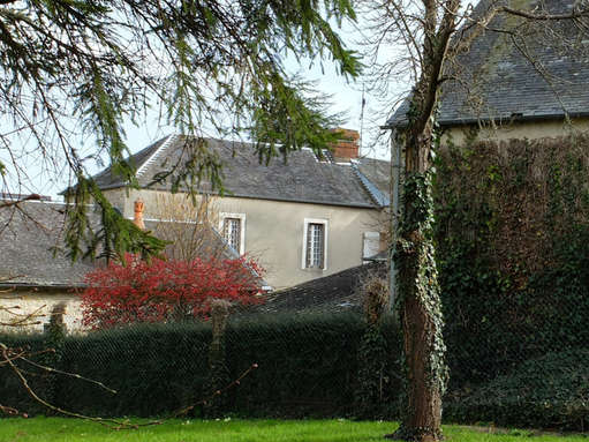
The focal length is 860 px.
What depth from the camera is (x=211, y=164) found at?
6.59 metres

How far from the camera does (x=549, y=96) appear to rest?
14.5 meters

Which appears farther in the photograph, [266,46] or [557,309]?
[557,309]

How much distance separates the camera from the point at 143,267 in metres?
18.6

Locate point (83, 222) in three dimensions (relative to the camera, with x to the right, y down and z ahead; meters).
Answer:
(-1.45, 0.01, 6.25)

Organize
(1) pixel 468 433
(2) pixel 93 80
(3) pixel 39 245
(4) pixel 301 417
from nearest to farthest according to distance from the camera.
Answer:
1. (2) pixel 93 80
2. (1) pixel 468 433
3. (4) pixel 301 417
4. (3) pixel 39 245

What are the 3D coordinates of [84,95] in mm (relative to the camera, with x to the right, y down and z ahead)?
(-1366, -827, 5948)

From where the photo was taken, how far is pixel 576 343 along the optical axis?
12.9m

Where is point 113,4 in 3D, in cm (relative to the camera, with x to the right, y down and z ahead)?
(-110, -133, 554)

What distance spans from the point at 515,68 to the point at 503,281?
160 inches

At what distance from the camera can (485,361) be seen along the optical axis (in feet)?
44.6

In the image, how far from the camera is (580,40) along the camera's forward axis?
12413mm

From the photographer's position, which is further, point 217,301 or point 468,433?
point 217,301

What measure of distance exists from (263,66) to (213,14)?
1.47 ft

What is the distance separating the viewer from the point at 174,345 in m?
14.6

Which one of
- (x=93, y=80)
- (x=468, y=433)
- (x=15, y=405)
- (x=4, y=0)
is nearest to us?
(x=4, y=0)

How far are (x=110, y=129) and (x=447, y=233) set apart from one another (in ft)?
32.9

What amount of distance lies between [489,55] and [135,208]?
1204 cm

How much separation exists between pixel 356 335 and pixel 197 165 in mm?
6672

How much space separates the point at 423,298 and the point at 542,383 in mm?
2924

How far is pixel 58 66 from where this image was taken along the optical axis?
5826 mm

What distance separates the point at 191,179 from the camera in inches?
261

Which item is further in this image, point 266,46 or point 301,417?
point 301,417
